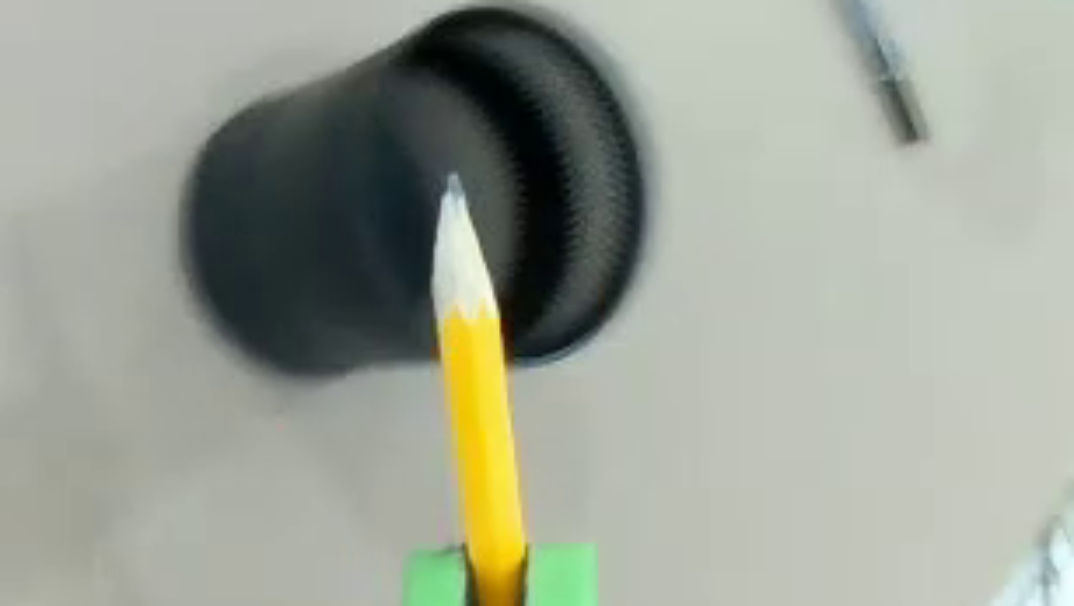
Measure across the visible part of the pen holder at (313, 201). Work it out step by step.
Physical size: about 12.1 cm
Opposite edges: (187, 204), (641, 174)
Apparent size = sqrt((641 - 187)^2 + (204 - 174)^2) = 455 px
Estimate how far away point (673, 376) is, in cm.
44.3
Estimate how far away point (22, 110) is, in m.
0.317
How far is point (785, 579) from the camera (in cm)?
46.9
